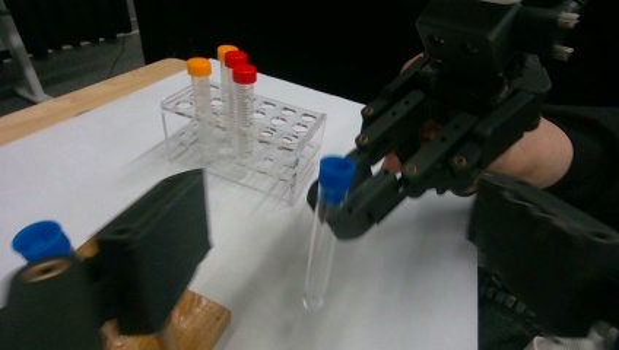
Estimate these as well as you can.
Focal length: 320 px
Please report how much more distance separates the camera from pixel (416,194) than from pixel (184,238).
[A] 11.7 cm
[B] 5.1 cm
[C] 17.7 cm
[D] 7.7 cm
Answer: D
Please report how much more distance separates the camera from pixel (488,38) than from pixel (194,236).
[A] 10.5 cm
[B] 21.2 cm
[C] 42.7 cm
[D] 5.2 cm
Answer: D
Tell me the distance between pixel (45,196) and pixel (416,194).
[A] 53.1 cm
[B] 33.3 cm
[C] 84.6 cm
Answer: B
How far is pixel (184,238) located from pixel (434,247)?
[A] 5.0 cm
[B] 28.2 cm
[C] 15.9 cm
[D] 8.9 cm
Answer: B
What's the depth of pixel (434,247) in this frame?
[A] 55.2 cm
[B] 31.2 cm
Answer: B
How far off is pixel (45,196) from whoever took this picture?
[A] 49.5 cm
[B] 29.7 cm
Answer: B
